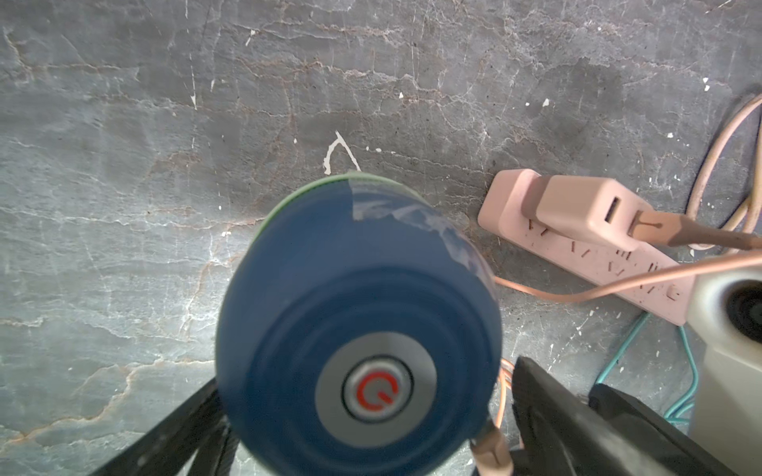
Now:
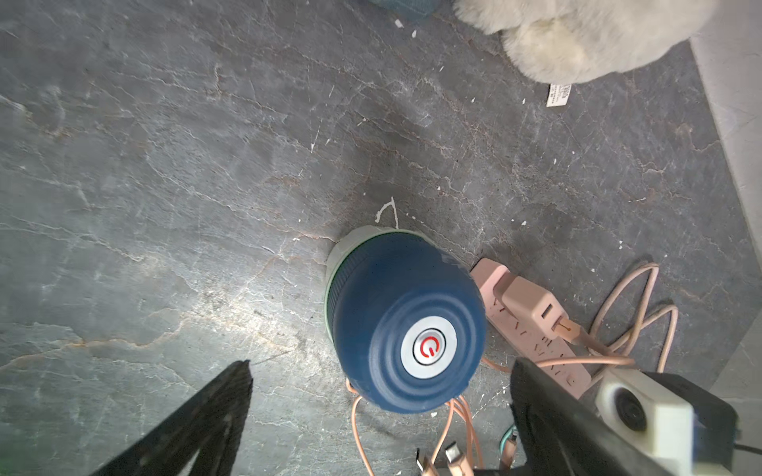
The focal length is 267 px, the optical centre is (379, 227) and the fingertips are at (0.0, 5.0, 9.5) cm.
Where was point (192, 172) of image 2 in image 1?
[48, 194]
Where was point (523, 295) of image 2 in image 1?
[568, 201]
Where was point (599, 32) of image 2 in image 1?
out of view
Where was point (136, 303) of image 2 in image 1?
[61, 374]
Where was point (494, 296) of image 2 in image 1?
[525, 218]
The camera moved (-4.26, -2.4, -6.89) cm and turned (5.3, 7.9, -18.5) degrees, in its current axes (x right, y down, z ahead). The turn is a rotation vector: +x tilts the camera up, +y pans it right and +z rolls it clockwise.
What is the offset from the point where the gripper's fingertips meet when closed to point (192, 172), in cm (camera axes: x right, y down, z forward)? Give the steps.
In image 1: (48, 194)
Lens distortion: small
Corrected for the turn = (48, 194) rotated by (-5.3, -7.9, 18.5) degrees = (-21, 87)
Parallax in x = -21 - 192 = -213 px
Pixels from centre = -21 - 379 = -400 px
Depth = (focal length × move right - pixels from centre × move ahead) / parallax = (267 × (-4.26) - (-400) × (-6.89)) / (-213) = (-1137.42 - 2756) / (-213) = -3893.42 / (-213) = 18.3 cm
Right of the camera ≈ -12.9 cm
Down from the camera ≈ -3.5 cm
From the fingertips = (right, down, depth) - fingertips = (-12.9, -3.5, 18.3) - (0.0, 5.0, 9.5) = (-12.9, -8.5, 8.8) cm
Would the fingertips close on that exact spot? no
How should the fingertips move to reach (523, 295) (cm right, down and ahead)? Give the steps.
In image 1: (568, 201)
Lens distortion: small, but non-square pixels can throw off triangulation
Depth by eye ≈ 22.3 cm
Right of the camera ≈ 12.0 cm
Down from the camera ≈ 5.3 cm
From the fingertips = (right, down, depth) - fingertips = (12.0, 5.3, 22.3) - (0.0, 5.0, 9.5) = (12.0, 0.3, 12.8) cm
Would the fingertips close on that exact spot? no
